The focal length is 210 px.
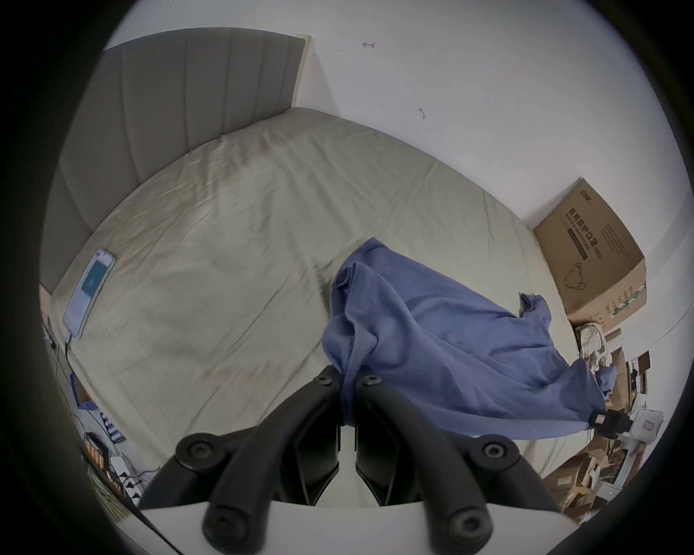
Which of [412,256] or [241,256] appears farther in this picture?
[412,256]

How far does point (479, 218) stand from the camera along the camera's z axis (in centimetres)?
57.9

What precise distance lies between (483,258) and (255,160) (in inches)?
23.66

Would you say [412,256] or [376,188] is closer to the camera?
[412,256]

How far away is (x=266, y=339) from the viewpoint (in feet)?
0.704

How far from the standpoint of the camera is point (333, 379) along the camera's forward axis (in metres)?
0.090

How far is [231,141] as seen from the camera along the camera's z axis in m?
0.420

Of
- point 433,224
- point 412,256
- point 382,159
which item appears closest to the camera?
point 412,256

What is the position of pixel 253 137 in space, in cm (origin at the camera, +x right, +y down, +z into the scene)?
(-26.6, -40.1, 45.5)

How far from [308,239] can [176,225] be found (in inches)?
8.81

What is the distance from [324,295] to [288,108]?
3.084 feet

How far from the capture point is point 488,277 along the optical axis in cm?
41.4

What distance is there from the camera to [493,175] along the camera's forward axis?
77.4 cm

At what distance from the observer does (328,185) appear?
0.400m

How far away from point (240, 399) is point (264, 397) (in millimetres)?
27

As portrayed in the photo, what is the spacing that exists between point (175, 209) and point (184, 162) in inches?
7.57

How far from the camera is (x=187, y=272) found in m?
0.221

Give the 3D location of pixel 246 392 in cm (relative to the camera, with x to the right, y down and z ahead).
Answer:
(-10.5, 12.0, 17.6)

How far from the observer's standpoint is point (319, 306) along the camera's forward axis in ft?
0.839

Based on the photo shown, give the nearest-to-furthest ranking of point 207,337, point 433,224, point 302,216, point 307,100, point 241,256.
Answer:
1. point 207,337
2. point 241,256
3. point 302,216
4. point 433,224
5. point 307,100

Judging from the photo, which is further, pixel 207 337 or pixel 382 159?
pixel 382 159

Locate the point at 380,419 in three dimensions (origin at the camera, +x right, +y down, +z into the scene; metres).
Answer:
(0.013, 0.054, 0.065)

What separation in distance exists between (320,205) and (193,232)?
0.223 meters
